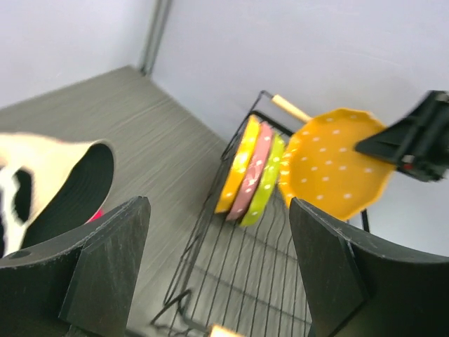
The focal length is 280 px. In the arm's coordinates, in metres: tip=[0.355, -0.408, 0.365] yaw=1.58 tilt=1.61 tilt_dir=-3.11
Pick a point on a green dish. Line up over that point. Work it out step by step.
Green dish: pixel (265, 187)
Spot straight below the gripper: (126, 335)
Offset right in the image ≈ 0.149 m
Offset up in the image ≈ 0.189 m
Image right, in the arm's axes = (cos(yaw), sin(yaw)) = (cos(1.58), sin(1.58)) = (-0.009, 1.000)
Image up, in the arm's axes = (-sin(yaw), cos(yaw)) = (-1.000, -0.009)
Move = offset right · image right + offset up · image up = 0.149 · (-0.009, 1.000) + 0.189 · (-1.000, -0.009) = (-0.190, 0.147) m
Goal = tip + move = (0.355, -0.408) + (-0.190, 0.147) = (0.165, -0.261) m
Distance to move = √((-0.190)² + 0.147²) = 0.240 m
Lined up before moving (within 0.02 m)? 0.240 ≥ 0.02, so no
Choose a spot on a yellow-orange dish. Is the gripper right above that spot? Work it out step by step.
Yellow-orange dish: pixel (245, 150)
Spot straight below the gripper: (126, 335)
Offset right in the image ≈ 0.102 m
Offset up in the image ≈ 0.228 m
Image right, in the arm's axes = (cos(yaw), sin(yaw)) = (cos(1.58), sin(1.58)) = (-0.009, 1.000)
Image up, in the arm's axes = (-sin(yaw), cos(yaw)) = (-1.000, -0.009)
Move = offset right · image right + offset up · image up = 0.102 · (-0.009, 1.000) + 0.228 · (-1.000, -0.009) = (-0.229, 0.100) m
Goal = tip + move = (0.355, -0.408) + (-0.229, 0.100) = (0.126, -0.308) m
Distance to move = √((-0.229)² + 0.100²) = 0.250 m
Lined up (within 0.02 m)? 0.250 ≥ 0.02, so no
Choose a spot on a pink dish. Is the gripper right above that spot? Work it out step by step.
Pink dish: pixel (250, 182)
Spot straight below the gripper: (126, 335)
Offset right in the image ≈ 0.124 m
Offset up in the image ≈ 0.193 m
Image right, in the arm's axes = (cos(yaw), sin(yaw)) = (cos(1.58), sin(1.58)) = (-0.009, 1.000)
Image up, in the arm's axes = (-sin(yaw), cos(yaw)) = (-1.000, -0.009)
Move = offset right · image right + offset up · image up = 0.124 · (-0.009, 1.000) + 0.193 · (-1.000, -0.009) = (-0.194, 0.122) m
Goal = tip + move = (0.355, -0.408) + (-0.194, 0.122) = (0.161, -0.286) m
Distance to move = √((-0.194)² + 0.122²) = 0.229 m
Lined up (within 0.02 m)? 0.229 ≥ 0.02, so no
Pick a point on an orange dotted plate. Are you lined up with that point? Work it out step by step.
Orange dotted plate: pixel (339, 179)
Spot straight below the gripper: (126, 335)
Offset right in the image ≈ 0.232 m
Offset up in the image ≈ 0.177 m
Image right, in the arm's axes = (cos(yaw), sin(yaw)) = (cos(1.58), sin(1.58)) = (-0.009, 1.000)
Image up, in the arm's axes = (-sin(yaw), cos(yaw)) = (-1.000, -0.009)
Move = offset right · image right + offset up · image up = 0.232 · (-0.009, 1.000) + 0.177 · (-1.000, -0.009) = (-0.179, 0.230) m
Goal = tip + move = (0.355, -0.408) + (-0.179, 0.230) = (0.176, -0.178) m
Distance to move = √((-0.179)² + 0.230²) = 0.291 m
Lined up (within 0.02 m)? 0.291 ≥ 0.02, so no
